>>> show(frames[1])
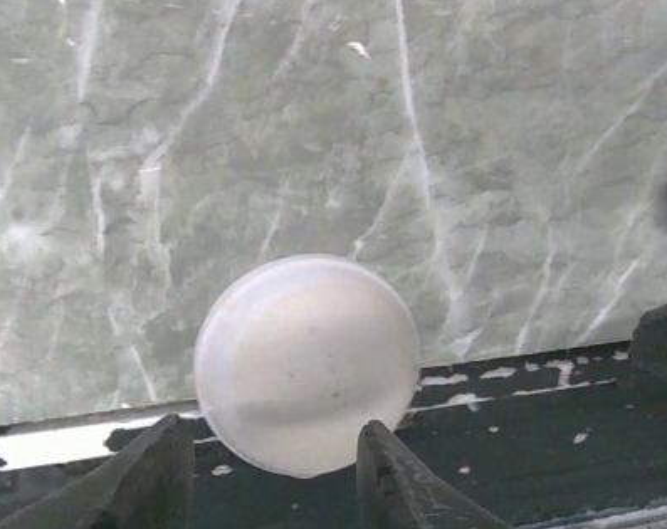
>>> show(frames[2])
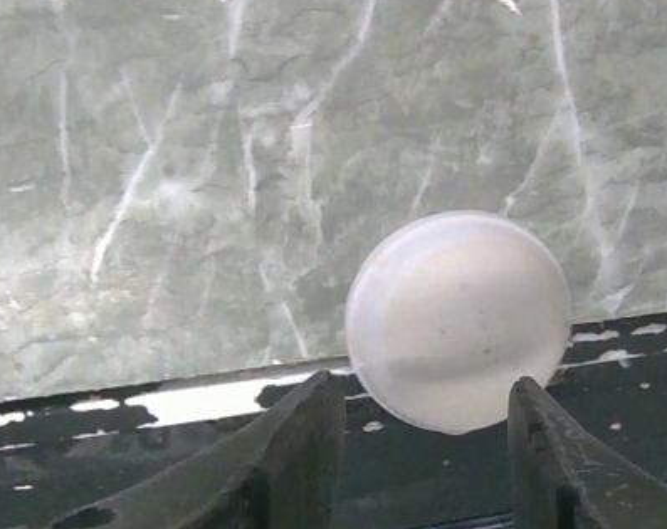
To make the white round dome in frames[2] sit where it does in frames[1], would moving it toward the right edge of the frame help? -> No
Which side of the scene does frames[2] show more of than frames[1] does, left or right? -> Left
